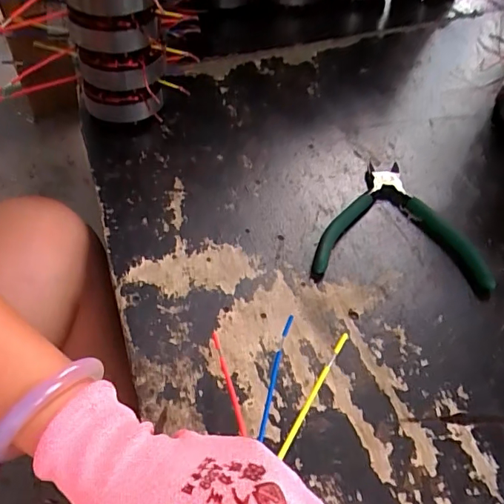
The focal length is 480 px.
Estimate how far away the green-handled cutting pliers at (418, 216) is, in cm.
41.1
